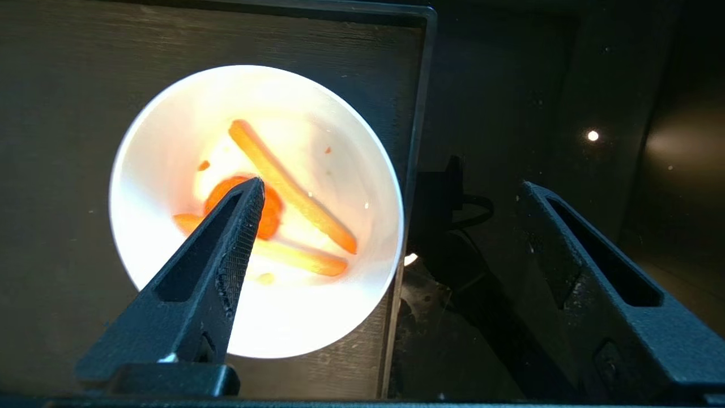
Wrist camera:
Kindly provide the distance between the bowl at <317, 317> and the spot at <315, 19>. Measure in inches. Roughly is fine. Say it as you would aloud.
five inches
Quick one: depth of the bowl at <317, 317>? Measure in inches. Roughly is fine. Say it as you would aloud.
seven inches
What's the distance to the spot at <140, 53> from the camera position? Measure in inches. Roughly is fine. Say it as you would aloud.
seven inches
Looking at this photo, what's the depth of the spot at <662, 204>? Measure in inches. Roughly is fine. Say it as you would aloud.
seven inches
